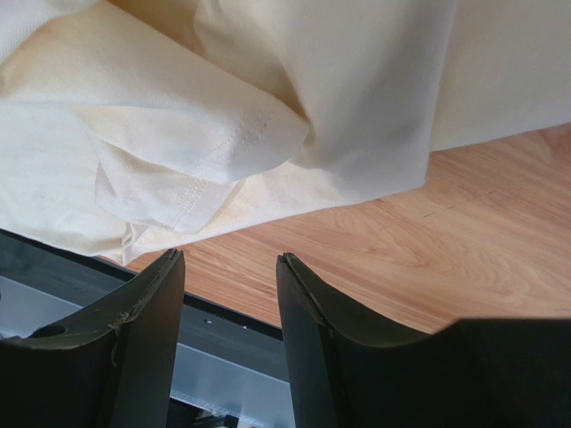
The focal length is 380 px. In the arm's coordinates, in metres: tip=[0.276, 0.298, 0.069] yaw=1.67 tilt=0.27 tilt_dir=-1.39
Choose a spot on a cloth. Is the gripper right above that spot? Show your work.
Cloth: pixel (126, 126)
Where the gripper would land: (259, 158)
Offset right in the image ≈ -0.046 m
Offset up in the image ≈ 0.036 m
Image right, in the arm's axes = (cos(yaw), sin(yaw)) = (cos(1.67), sin(1.67)) = (-0.099, 0.995)
Image up, in the arm's axes = (-sin(yaw), cos(yaw)) = (-0.995, -0.099)
Move = offset right × image right + offset up × image up = -0.046 × (-0.099, 0.995) + 0.036 × (-0.995, -0.099) = (-0.031, -0.049) m
New position = tip + move = (0.276, 0.298) + (-0.031, -0.049) = (0.245, 0.249) m
Length of the move = √((-0.031)² + (-0.049)²) = 0.058 m
Lined up (within 0.02 m)? 0.058 ≥ 0.02, so no
